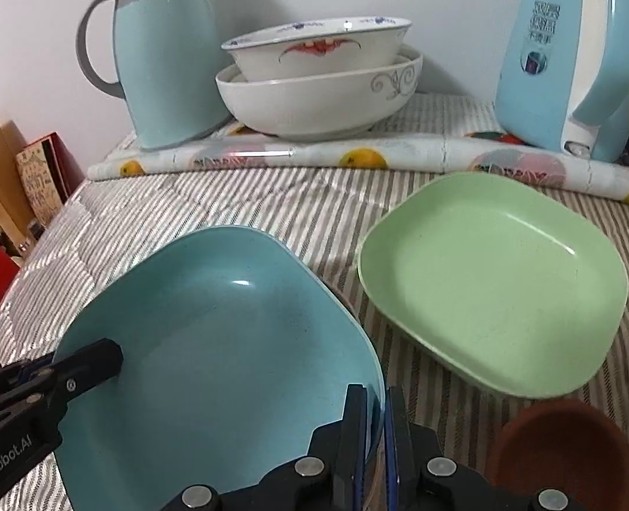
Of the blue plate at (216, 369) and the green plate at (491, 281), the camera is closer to the blue plate.
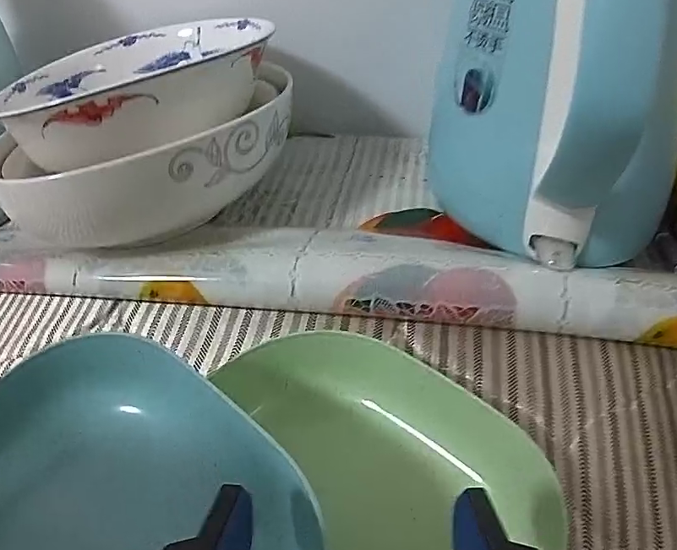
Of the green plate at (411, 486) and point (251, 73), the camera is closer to the green plate at (411, 486).
